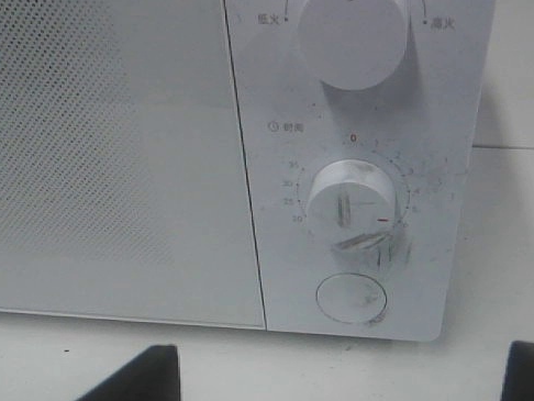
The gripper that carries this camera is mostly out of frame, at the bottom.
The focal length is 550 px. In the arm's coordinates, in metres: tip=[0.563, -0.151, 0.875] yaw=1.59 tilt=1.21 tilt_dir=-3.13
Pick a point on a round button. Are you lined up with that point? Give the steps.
Round button: pixel (352, 298)
Spot straight below the gripper: below the picture
Gap right in the picture ≈ 0.011 m
Gap up in the picture ≈ 0.118 m
Picture right, in the arm's axes = (cos(yaw), sin(yaw)) = (cos(1.59), sin(1.59)) = (-0.019, 1.000)
Picture up, in the arm's axes = (-sin(yaw), cos(yaw)) = (-1.000, -0.019)
Move = gap right × picture right + gap up × picture up = 0.011 × (-0.019, 1.000) + 0.118 × (-1.000, -0.019) = (-0.118, 0.009) m
New position = tip + move = (0.563, -0.151) + (-0.118, 0.009) = (0.445, -0.142) m
Length of the move = √((-0.118)² + 0.009²) = 0.118 m
Lined up (within 0.02 m)? 0.118 ≥ 0.02, so no
